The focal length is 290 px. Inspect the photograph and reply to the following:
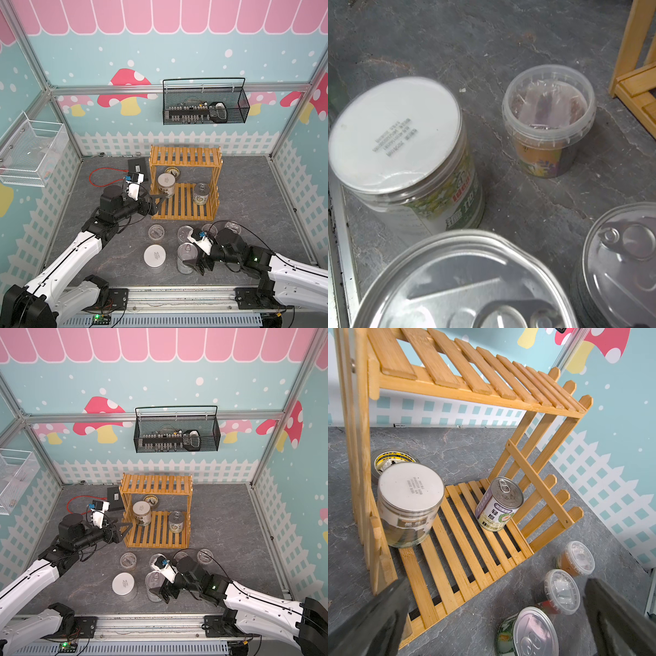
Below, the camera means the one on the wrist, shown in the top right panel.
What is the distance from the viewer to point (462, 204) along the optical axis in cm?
19.7

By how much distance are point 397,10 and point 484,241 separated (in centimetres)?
43.7

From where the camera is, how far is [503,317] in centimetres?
8.7

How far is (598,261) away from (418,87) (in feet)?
0.490

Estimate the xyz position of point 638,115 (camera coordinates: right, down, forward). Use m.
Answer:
(0.133, -0.040, 0.267)

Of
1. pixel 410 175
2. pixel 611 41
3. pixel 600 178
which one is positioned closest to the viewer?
pixel 410 175

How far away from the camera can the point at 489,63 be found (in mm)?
352

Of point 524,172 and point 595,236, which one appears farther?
point 524,172

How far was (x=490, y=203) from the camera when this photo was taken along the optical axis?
252mm

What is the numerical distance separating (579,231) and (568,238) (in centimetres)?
1.1

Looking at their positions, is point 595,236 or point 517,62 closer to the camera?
point 595,236

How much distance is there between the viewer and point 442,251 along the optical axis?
0.100 metres

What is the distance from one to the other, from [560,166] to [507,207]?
0.056 meters

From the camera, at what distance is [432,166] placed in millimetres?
158

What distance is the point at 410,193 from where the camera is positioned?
0.157 meters

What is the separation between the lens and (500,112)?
12.13 inches

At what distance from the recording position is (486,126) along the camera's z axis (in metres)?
0.301

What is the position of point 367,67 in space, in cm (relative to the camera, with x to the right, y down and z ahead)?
(-16.2, -11.5, 37.9)

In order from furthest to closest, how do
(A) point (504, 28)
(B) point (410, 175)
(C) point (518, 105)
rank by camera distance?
(A) point (504, 28)
(C) point (518, 105)
(B) point (410, 175)

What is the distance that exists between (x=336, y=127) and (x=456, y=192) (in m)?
0.084

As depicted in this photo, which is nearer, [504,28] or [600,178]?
[600,178]

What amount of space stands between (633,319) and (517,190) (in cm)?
13.5

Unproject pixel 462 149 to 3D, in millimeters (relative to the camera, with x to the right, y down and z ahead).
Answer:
(-18, -8, 176)
